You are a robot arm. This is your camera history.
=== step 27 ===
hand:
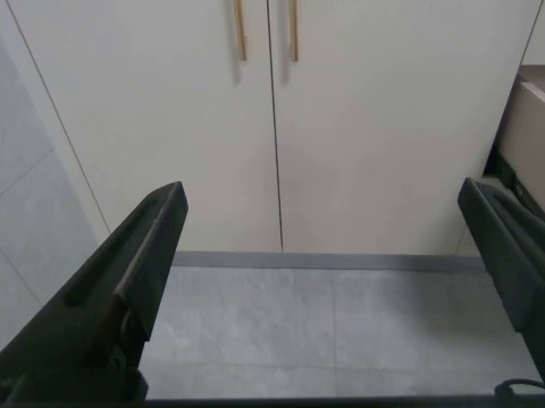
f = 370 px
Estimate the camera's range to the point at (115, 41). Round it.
~62 cm
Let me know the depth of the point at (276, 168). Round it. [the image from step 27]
~75 cm
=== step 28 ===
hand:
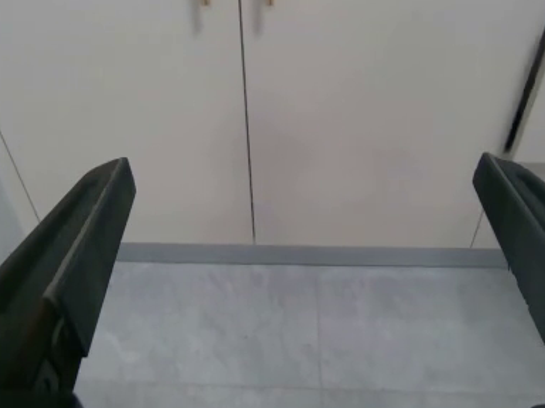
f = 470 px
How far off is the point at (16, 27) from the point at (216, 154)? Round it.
~34 cm
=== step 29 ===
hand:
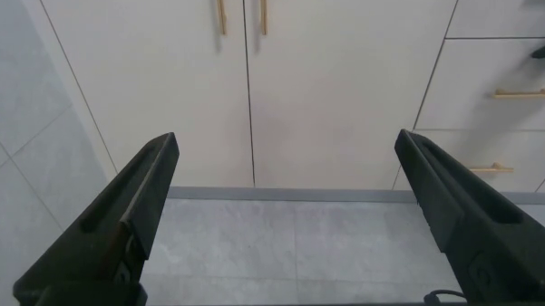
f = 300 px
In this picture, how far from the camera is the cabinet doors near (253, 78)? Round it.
~67 cm
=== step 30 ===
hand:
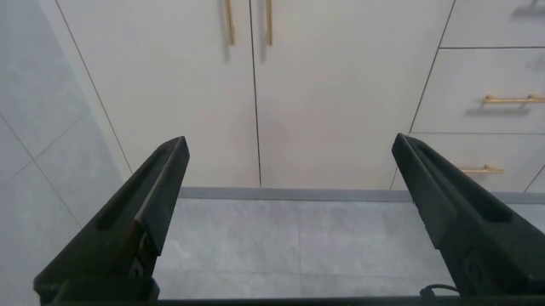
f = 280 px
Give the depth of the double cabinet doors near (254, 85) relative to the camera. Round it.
~68 cm
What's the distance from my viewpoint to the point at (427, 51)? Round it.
~61 cm
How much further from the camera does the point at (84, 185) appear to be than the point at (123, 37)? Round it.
~11 cm
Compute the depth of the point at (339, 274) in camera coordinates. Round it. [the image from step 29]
~82 cm
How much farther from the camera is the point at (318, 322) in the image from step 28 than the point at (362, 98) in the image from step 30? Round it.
23 cm
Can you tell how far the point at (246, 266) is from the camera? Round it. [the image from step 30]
~83 cm
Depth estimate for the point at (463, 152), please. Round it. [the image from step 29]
~81 cm
